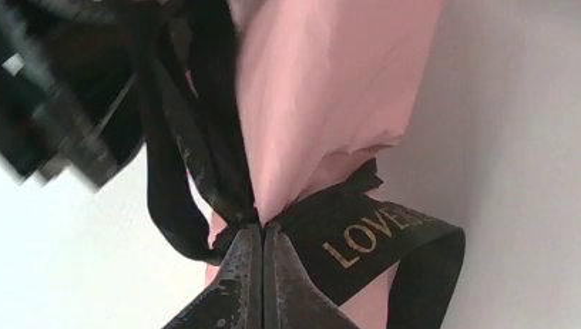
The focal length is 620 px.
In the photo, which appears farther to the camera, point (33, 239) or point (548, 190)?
point (33, 239)

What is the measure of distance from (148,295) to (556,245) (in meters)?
0.207

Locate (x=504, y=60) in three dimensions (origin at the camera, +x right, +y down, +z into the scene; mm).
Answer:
(82, -40, 238)

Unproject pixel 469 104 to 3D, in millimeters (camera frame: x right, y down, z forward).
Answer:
(70, -24, 245)

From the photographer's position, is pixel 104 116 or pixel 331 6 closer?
pixel 331 6

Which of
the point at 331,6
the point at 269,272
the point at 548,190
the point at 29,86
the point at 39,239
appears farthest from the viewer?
the point at 39,239

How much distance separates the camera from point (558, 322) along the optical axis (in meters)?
0.236

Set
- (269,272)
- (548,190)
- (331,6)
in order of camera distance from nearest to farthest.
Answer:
(269,272), (331,6), (548,190)

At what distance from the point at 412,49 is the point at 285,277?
106 mm

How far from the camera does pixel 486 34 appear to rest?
0.240 m

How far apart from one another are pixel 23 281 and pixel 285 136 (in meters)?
0.292

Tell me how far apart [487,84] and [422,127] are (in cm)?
3.0

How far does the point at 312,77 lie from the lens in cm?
15.7

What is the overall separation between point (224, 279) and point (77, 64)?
4.27 inches

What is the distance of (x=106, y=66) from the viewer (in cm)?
19.9

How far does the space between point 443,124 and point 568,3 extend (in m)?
0.063

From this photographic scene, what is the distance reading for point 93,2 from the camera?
0.175 metres

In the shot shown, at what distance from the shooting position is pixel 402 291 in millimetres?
242

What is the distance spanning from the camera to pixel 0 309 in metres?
0.394

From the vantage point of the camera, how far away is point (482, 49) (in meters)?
0.241

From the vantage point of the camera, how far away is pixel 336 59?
0.161m

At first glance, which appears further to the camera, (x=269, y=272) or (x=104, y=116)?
(x=104, y=116)

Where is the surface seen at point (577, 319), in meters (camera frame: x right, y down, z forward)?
(0.108, 0.058, 0.233)
